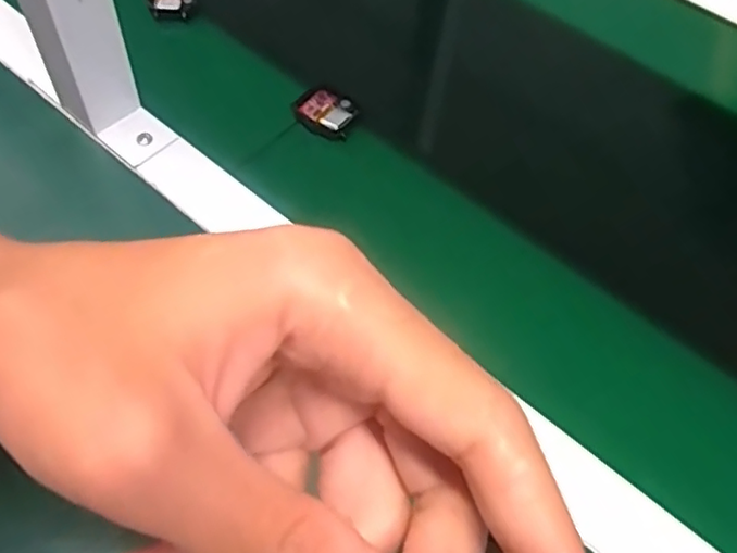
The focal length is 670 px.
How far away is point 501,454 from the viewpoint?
12.9cm

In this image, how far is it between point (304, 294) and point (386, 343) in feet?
0.061

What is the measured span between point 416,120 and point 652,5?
312mm

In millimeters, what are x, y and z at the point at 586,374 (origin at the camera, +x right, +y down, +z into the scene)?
(128, 57, 408)

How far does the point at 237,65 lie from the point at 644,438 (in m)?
0.372

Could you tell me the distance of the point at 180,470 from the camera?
4.77 inches

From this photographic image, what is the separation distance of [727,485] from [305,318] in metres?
0.331

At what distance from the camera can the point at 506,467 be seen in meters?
0.129

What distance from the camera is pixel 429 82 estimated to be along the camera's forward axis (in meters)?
0.831

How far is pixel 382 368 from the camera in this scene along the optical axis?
0.132 meters

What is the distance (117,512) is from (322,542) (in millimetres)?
38

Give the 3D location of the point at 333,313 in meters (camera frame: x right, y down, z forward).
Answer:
(-0.007, 0.007, 0.131)

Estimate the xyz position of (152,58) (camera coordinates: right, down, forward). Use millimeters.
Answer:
(-173, -175, 523)

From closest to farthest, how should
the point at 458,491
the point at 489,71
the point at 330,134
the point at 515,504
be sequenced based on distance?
1. the point at 515,504
2. the point at 458,491
3. the point at 330,134
4. the point at 489,71

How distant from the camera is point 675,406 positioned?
1.288ft

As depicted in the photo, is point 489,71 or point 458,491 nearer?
point 458,491

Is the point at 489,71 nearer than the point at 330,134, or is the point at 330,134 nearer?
the point at 330,134

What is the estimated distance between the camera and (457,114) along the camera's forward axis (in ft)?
2.856

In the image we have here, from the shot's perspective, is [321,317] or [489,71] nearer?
[321,317]

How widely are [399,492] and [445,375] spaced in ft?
0.131

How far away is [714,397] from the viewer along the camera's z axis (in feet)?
1.284

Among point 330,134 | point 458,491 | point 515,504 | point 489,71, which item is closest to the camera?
point 515,504

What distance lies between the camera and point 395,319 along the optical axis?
0.132 meters
